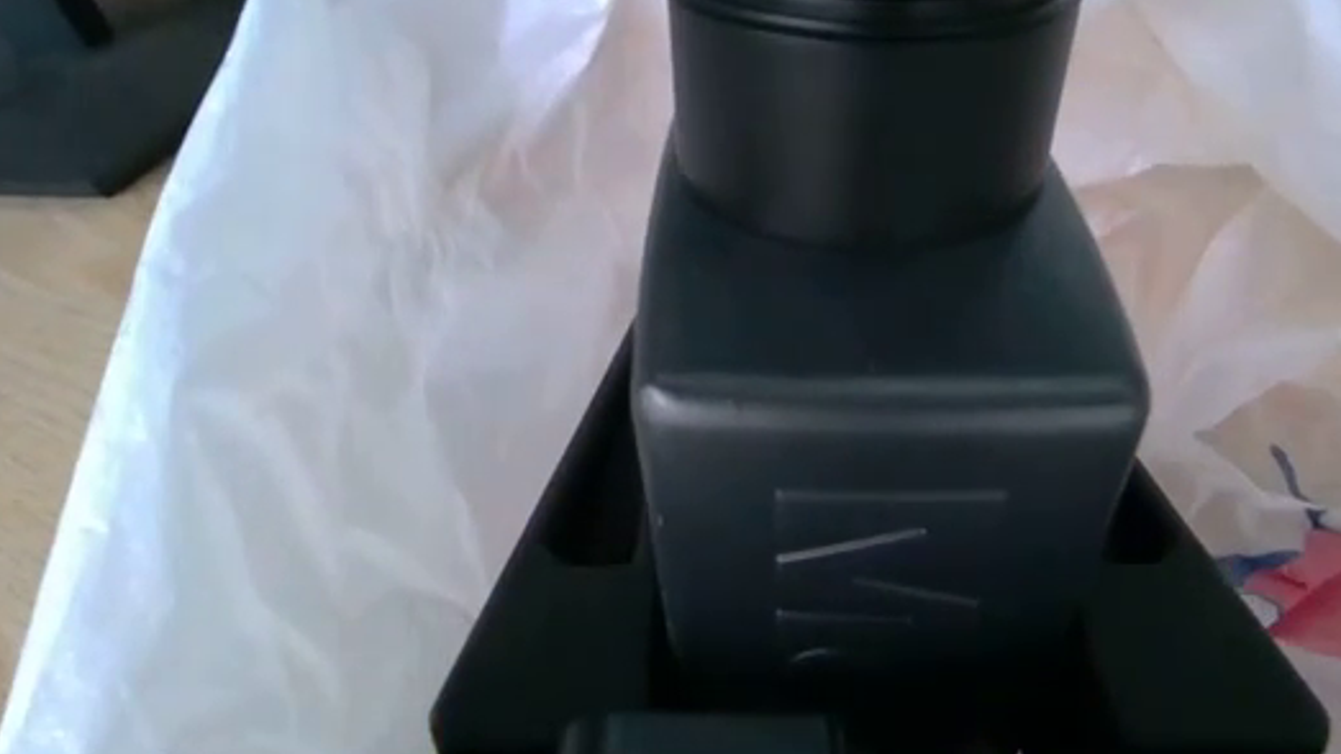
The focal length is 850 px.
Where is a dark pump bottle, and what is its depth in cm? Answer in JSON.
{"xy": [893, 388], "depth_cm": 5.7}
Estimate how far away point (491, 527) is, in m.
0.13
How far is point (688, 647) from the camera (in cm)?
7.3
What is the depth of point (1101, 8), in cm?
14.7
